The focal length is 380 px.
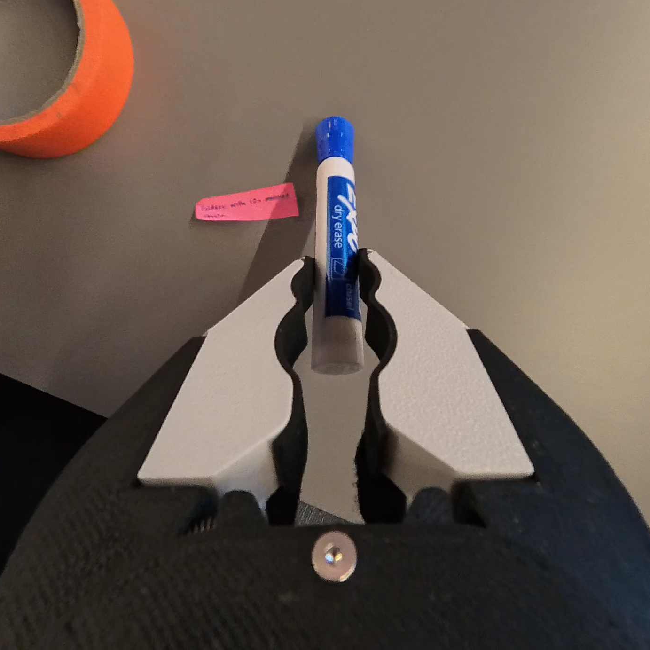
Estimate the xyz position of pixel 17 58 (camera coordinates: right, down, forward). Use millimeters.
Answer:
(-155, -137, 187)

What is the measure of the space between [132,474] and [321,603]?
0.125 ft

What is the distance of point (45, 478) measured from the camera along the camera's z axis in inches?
8.45

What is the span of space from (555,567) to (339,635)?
0.029 meters

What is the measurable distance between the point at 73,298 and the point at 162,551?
18.8 cm

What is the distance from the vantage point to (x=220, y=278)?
196 mm

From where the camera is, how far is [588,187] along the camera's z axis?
17.7cm

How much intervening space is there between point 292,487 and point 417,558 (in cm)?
16.1

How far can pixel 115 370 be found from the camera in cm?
20.6

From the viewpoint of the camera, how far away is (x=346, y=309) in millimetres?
138

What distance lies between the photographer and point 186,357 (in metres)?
0.091

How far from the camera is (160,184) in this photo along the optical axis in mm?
191

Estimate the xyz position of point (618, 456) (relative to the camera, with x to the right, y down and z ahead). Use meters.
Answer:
(0.150, 0.065, 0.193)

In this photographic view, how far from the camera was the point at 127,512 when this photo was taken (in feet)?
0.207

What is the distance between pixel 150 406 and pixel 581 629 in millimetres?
75

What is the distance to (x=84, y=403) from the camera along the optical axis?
0.209 m

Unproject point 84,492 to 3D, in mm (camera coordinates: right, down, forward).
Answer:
(-39, 26, 66)
